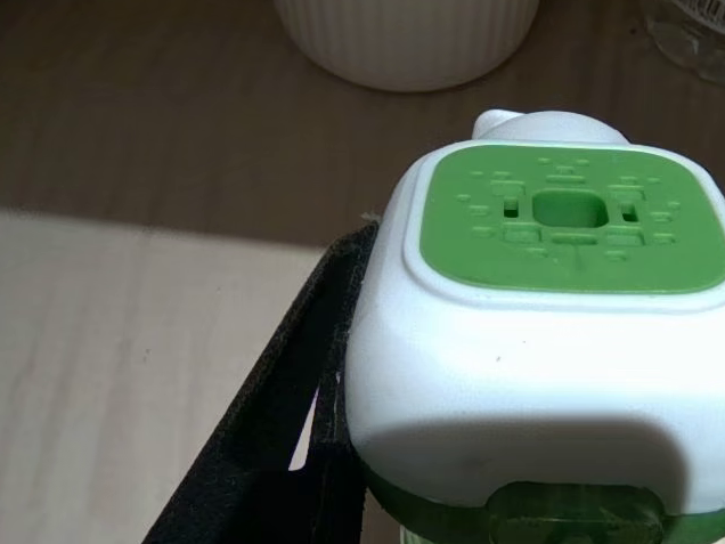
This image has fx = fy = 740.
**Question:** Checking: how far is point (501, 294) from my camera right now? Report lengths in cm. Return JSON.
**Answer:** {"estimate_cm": 7.2}

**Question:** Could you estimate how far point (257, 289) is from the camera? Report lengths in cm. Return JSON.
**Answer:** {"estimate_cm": 21.0}

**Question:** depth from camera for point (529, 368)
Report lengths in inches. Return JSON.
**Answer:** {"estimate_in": 2.7}

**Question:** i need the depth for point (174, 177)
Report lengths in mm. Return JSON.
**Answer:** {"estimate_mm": 229}

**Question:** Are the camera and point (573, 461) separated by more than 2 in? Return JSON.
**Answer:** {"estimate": true}

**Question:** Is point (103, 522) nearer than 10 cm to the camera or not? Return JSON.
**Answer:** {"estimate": false}

